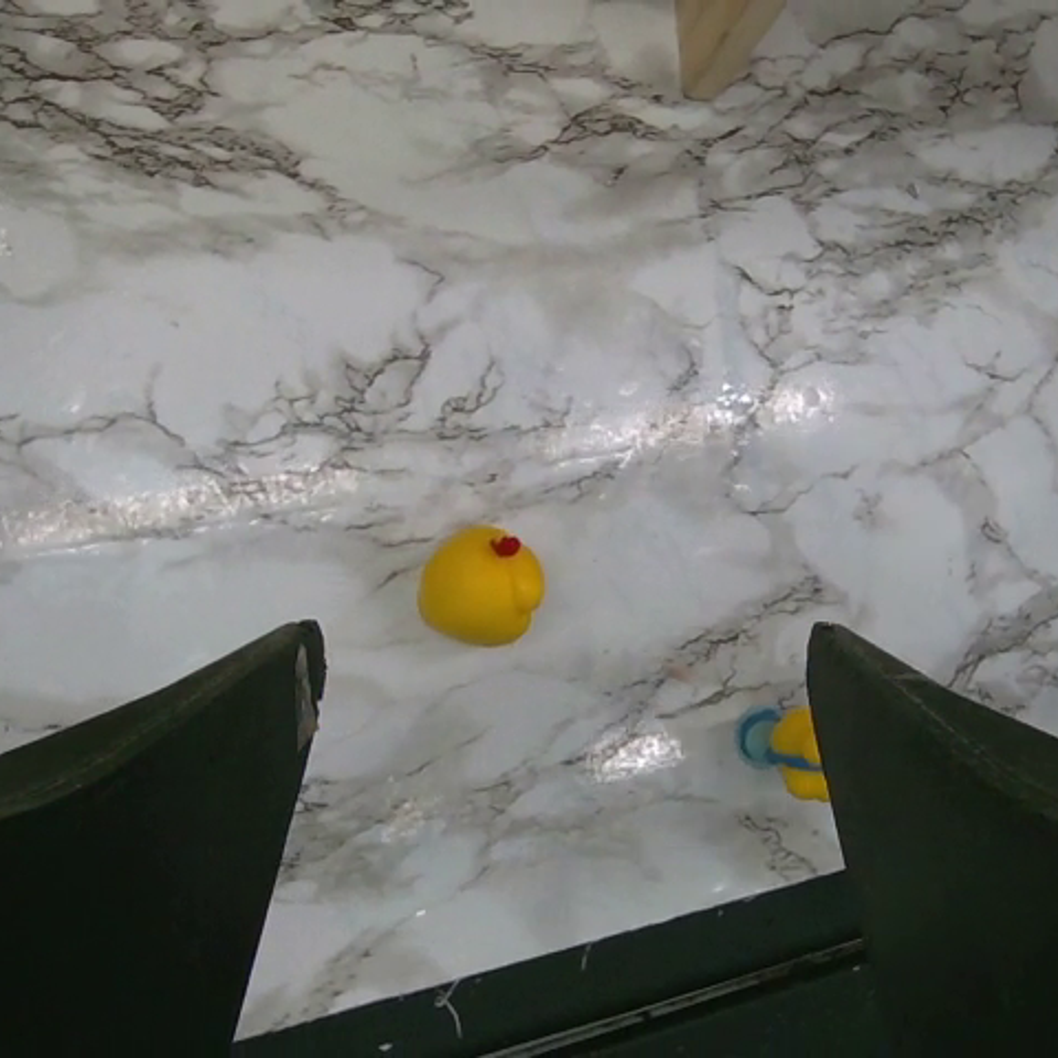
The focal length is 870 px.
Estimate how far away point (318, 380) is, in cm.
30.3
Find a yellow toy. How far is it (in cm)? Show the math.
Position in the image: (483, 583)
Endpoints: (457, 637), (508, 535)
Apparent span = √((508 − 457)² + (637 − 535)²) = 114 px
Actual span ≈ 3.6 cm
Depth = focal length × actual span / apparent span = 870 × 3.6 / 114 = 27.5 cm
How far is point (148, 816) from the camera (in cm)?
9.4
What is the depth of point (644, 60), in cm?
34.2
